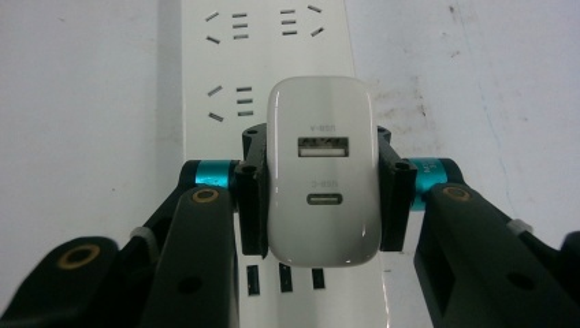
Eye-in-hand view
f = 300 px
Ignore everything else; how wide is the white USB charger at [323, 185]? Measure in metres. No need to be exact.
0.03
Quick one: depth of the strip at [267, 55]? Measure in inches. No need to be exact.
6
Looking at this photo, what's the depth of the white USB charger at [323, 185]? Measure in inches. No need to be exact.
4
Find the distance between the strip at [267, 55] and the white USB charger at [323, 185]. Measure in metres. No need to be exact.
0.09
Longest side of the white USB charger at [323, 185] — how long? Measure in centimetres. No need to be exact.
6
